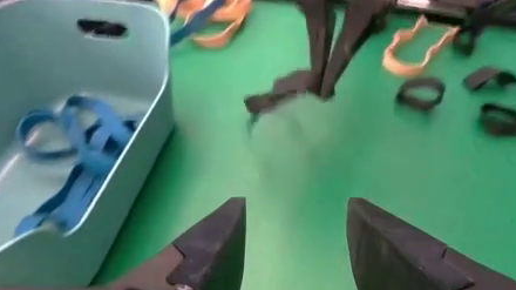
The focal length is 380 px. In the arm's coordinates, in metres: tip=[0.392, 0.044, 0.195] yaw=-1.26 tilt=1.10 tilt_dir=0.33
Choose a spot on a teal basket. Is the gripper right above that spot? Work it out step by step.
Teal basket: pixel (49, 49)
Spot straight below the gripper: below the picture
Offset right in the picture: about -0.242 m
Offset up in the picture: about 0.289 m
Picture right, in the arm's axes = (cos(yaw), sin(yaw)) = (cos(-1.26), sin(-1.26)) = (0.306, -0.952)
Picture up, in the arm's axes = (-sin(yaw), cos(yaw)) = (0.952, 0.306)
Move = offset right * picture right + offset up * picture up = -0.242 * (0.306, -0.952) + 0.289 * (0.952, 0.306) = (0.201, 0.319) m
Target = tip + move = (0.392, 0.044) + (0.201, 0.319) = (0.593, 0.363) m
Distance to move = sqrt(0.201^2 + 0.319^2) = 0.377 m
Lined up (within 0.02 m)? 0.377 >= 0.02, so no
